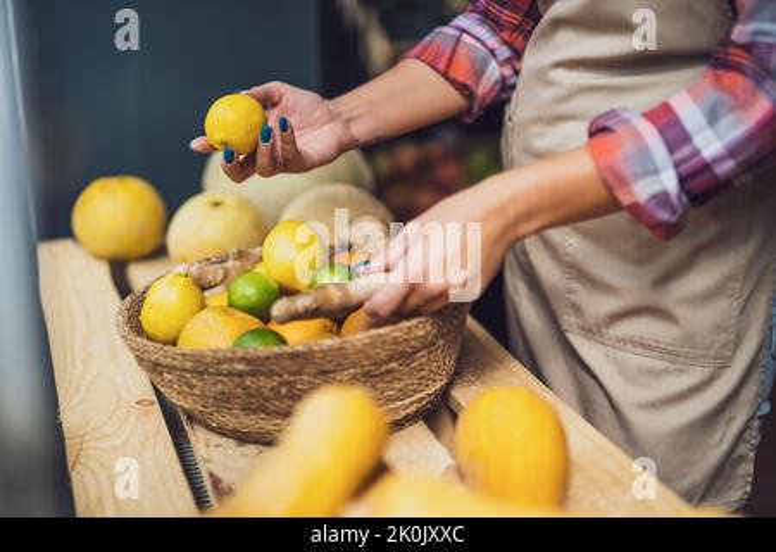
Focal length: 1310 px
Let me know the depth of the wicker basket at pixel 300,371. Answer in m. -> around 1.274 m
